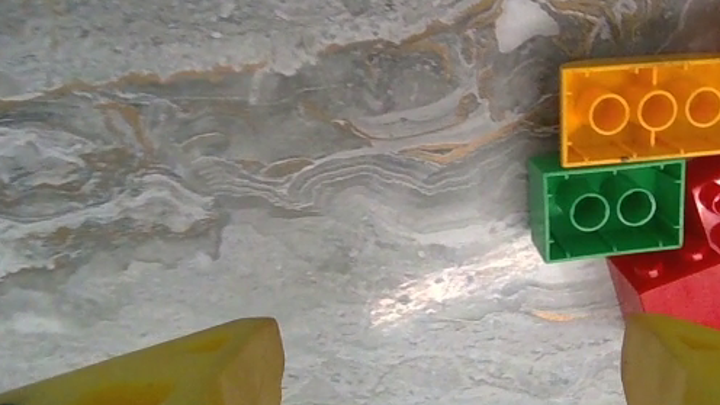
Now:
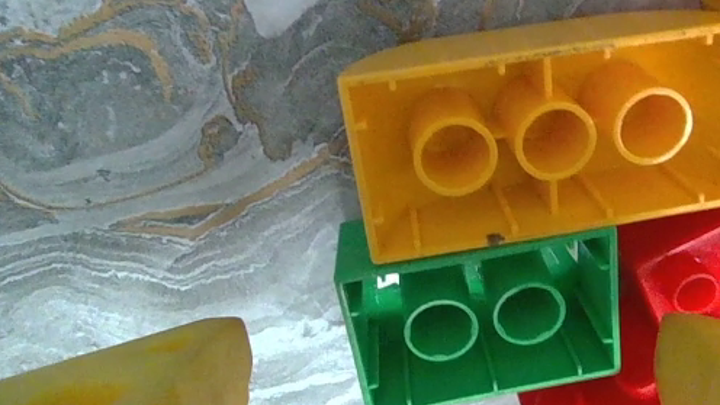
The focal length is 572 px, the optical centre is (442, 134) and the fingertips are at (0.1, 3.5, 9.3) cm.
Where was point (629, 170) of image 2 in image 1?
[692, 129]
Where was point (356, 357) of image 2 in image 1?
[544, 224]
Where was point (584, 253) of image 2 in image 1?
[664, 177]
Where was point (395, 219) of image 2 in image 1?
[574, 146]
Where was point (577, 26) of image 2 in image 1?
[665, 56]
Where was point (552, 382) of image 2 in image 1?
[645, 249]
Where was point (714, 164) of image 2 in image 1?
out of view
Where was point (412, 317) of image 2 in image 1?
[576, 202]
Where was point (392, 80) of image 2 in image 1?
[587, 71]
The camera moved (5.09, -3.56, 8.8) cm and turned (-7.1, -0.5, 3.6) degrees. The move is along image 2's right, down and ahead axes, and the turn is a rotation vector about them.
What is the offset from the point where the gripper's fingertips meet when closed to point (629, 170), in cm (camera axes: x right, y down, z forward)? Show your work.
In image 1: (692, 129)
Lens distortion: small
With the camera's turn undone = (692, 129) rotated by (7.1, 0.5, -3.6) degrees = (698, 41)
Disparity in y = 41 - 170 = -129 px
Pixels from centre = 41 - 134 = -93 px
Depth = (focal length · move down - pixels from centre · move ahead) / disparity = (572 · (-3.56) - (-93) · 8.8) / (-129) = (-2036.32 - (-818.4)) / (-129) = -1217.92 / (-129) = 9.4 cm
Right of the camera = (x - centre x) · depth / focal length = (629 - 442) · 9.4 / 572 = 3.1 cm
Down from the camera = (y - centre y) · depth / focal length = (170 - 134) · 9.4 / 572 = 0.6 cm
From the fingertips = (right, down, depth) - fingertips = (3.1, 0.6, 9.4) - (0.1, 3.5, 9.3) = (3.0, -2.9, 0.1) cm
Between the fingers? no
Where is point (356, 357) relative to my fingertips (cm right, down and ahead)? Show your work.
In image 1: (544, 224)
Lens distortion: small
With the camera's turn undone = (544, 224) rotated by (7.1, 0.5, -3.6) degrees = (551, 146)
Disparity in y = 146 - 357 = -211 px
Pixels from centre = 146 - 134 = 12 px
Depth = (focal length · move down - pixels from centre · move ahead) / disparity = (572 · (-3.56) - 12 · 8.8) / (-211) = (-2036.32 - 105.6) / (-211) = -2141.92 / (-211) = 10.2 cm
Right of the camera = (x - centre x) · depth / focal length = (356 - 442) · 10.2 / 572 = -1.5 cm
Down from the camera = (y - centre y) · depth / focal length = (357 - 134) · 10.2 / 572 = 4.0 cm
From the fingertips = (right, down, depth) - fingertips = (-1.5, 4.0, 10.2) - (0.1, 3.5, 9.3) = (-1.6, 0.5, 0.9) cm
Between the fingers? maybe
